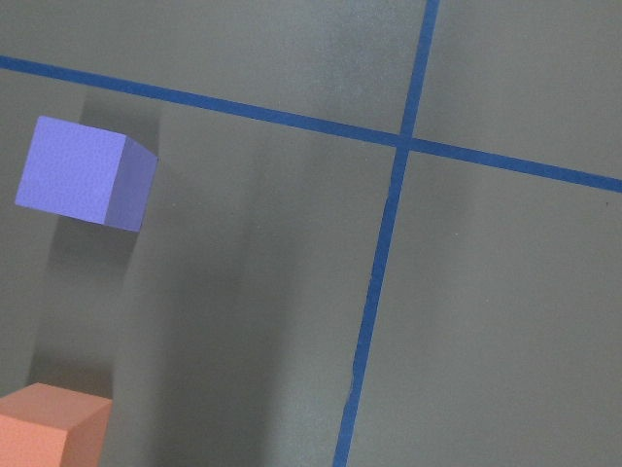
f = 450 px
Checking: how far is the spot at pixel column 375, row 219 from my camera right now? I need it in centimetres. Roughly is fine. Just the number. 35
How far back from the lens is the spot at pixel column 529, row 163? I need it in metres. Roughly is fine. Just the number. 0.35
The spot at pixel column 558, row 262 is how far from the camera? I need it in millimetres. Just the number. 347
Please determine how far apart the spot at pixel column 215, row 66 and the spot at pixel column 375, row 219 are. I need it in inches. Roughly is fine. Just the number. 7
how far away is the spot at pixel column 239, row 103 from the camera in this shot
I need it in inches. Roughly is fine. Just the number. 14
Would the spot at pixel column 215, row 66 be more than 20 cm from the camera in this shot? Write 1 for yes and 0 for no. 1
